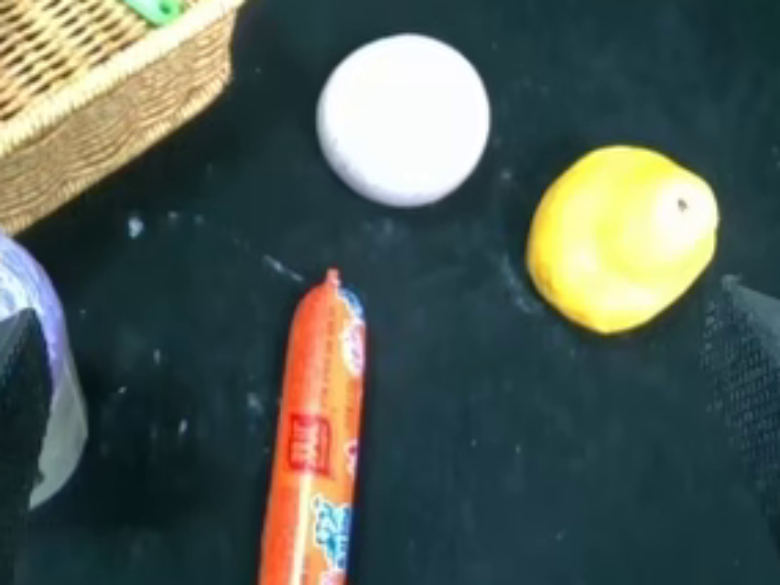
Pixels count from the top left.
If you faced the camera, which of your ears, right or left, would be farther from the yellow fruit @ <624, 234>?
Right
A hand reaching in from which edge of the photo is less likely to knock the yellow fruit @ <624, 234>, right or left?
Left
